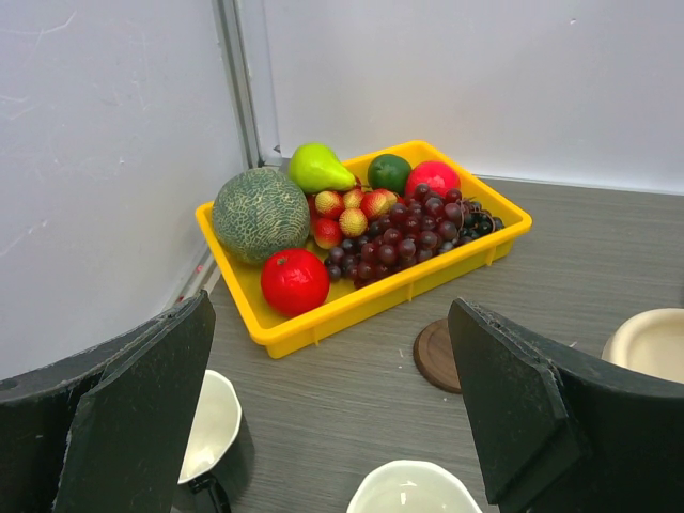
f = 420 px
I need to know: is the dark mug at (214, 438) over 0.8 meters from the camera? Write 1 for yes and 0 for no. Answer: 0
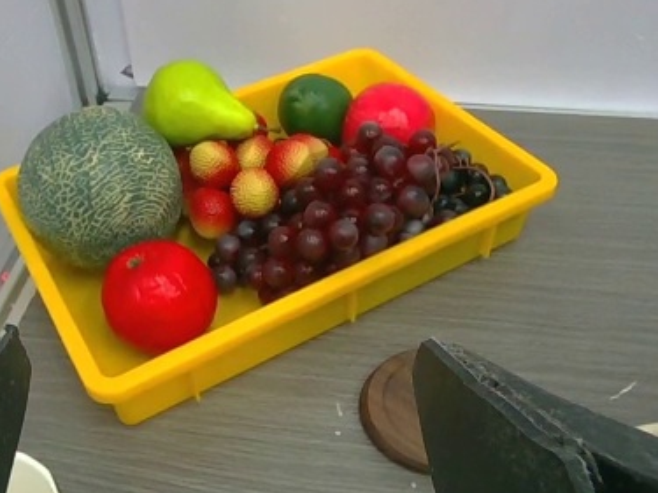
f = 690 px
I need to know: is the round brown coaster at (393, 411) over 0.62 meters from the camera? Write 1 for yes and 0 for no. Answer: 0
